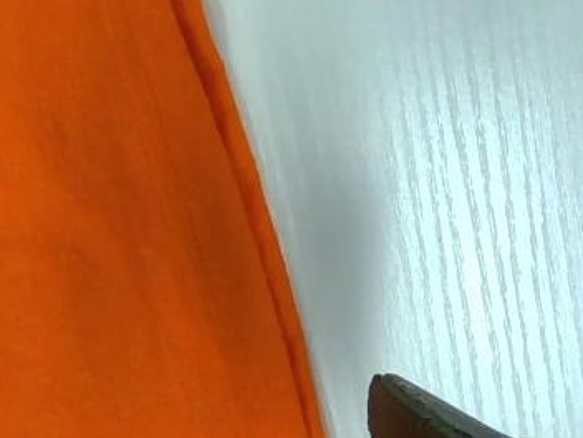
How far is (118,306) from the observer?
0.667 ft

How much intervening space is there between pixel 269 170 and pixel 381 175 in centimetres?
3.0

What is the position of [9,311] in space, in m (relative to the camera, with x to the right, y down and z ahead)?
(-0.085, 0.027, 0.204)

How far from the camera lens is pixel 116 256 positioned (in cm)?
20.2

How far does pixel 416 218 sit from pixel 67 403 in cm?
11.5

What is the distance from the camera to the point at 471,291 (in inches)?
8.00

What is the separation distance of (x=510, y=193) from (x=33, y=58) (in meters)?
0.134

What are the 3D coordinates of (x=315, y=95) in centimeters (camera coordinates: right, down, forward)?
(0.5, -3.2, 19.8)

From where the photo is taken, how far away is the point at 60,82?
0.644ft

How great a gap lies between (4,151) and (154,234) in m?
0.050

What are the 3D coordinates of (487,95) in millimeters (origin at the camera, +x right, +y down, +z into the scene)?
(49, -31, 198)

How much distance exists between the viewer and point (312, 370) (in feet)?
0.676

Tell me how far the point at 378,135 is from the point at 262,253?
0.044 m

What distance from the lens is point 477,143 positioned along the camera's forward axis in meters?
0.199

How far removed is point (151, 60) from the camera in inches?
7.69

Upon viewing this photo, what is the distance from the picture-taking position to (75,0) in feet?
0.636

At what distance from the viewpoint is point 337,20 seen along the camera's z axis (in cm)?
19.5
